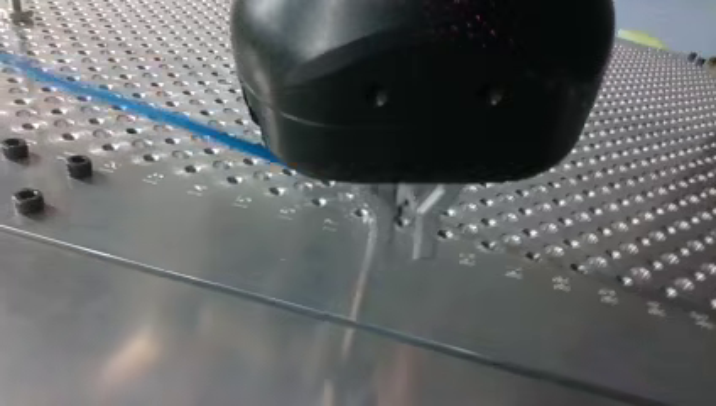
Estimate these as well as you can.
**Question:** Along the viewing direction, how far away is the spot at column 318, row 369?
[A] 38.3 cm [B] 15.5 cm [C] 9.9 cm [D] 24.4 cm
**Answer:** B

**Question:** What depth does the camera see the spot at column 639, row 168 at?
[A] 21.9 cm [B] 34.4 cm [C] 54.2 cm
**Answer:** B

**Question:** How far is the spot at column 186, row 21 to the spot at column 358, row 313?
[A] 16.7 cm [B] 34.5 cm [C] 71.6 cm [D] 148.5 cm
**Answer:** B

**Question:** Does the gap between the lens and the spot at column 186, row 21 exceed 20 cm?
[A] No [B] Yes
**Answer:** B

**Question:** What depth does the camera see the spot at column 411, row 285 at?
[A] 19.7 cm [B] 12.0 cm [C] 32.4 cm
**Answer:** A

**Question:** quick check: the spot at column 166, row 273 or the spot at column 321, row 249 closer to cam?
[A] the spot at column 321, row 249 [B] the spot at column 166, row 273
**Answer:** B

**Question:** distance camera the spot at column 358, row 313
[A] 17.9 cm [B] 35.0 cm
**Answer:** A

